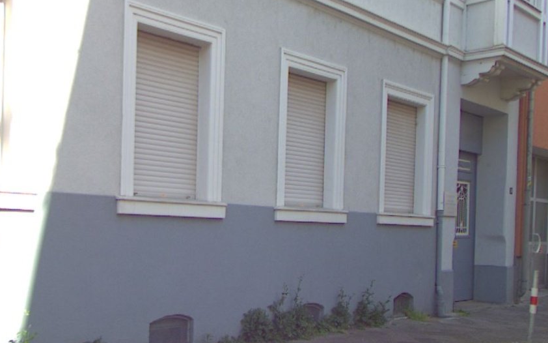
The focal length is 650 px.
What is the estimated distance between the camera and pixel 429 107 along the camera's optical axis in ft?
37.2

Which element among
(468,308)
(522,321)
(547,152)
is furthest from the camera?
(547,152)

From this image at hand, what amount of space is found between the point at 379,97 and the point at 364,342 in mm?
3722

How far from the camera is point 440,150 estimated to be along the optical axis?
37.8 ft

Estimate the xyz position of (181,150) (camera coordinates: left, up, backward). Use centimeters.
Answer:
(104, 23, -723)

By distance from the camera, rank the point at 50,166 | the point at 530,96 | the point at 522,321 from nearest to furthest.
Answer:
the point at 50,166 → the point at 522,321 → the point at 530,96

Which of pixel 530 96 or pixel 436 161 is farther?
pixel 530 96

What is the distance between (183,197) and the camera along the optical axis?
6.96 m

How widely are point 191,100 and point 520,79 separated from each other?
8.00 metres

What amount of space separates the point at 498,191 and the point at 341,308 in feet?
19.3

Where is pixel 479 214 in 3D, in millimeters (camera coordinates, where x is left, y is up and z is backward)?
(-4037, -875, -13883)

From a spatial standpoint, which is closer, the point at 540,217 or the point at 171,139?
the point at 171,139

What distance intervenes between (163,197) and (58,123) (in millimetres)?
1386

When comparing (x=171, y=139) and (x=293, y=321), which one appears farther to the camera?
(x=293, y=321)

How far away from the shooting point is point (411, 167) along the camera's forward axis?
11154 millimetres

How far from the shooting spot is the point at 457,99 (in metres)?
11.9

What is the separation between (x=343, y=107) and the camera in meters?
9.36

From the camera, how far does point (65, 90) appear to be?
593 cm

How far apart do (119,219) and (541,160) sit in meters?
12.3

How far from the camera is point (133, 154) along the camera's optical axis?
256 inches

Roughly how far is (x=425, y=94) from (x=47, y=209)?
7.25 m

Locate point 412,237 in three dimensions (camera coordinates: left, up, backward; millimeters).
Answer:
(-2132, -1023, -10747)

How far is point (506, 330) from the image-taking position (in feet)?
30.2
